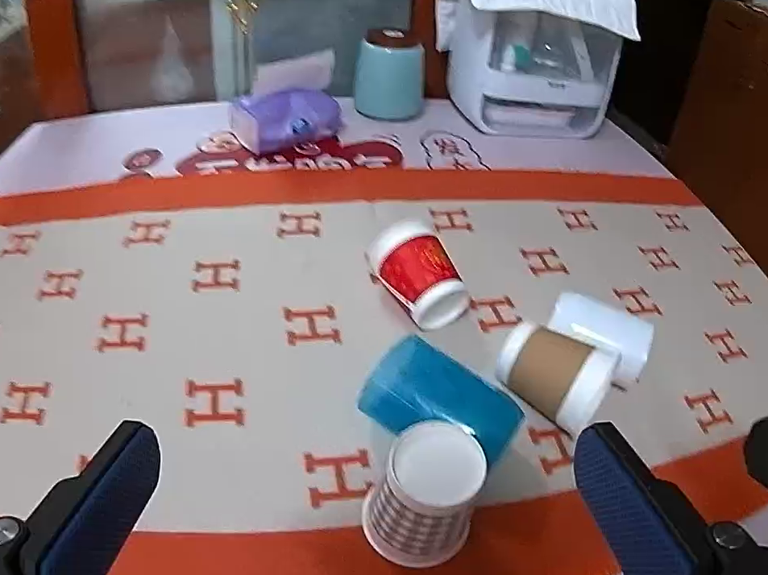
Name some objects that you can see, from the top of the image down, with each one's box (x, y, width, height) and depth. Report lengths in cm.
1. blue cup: [353, 28, 71, 93], 70.9 cm
2. purple tissue pack: [230, 89, 112, 66], 63.3 cm
3. red paper cup: [367, 220, 103, 110], 41.8 cm
4. white cup: [547, 292, 107, 94], 38.2 cm
5. brown and white cup: [496, 321, 123, 114], 33.2 cm
6. blue cup: [357, 335, 167, 132], 32.1 cm
7. checkered paper cup: [363, 420, 125, 149], 24.3 cm

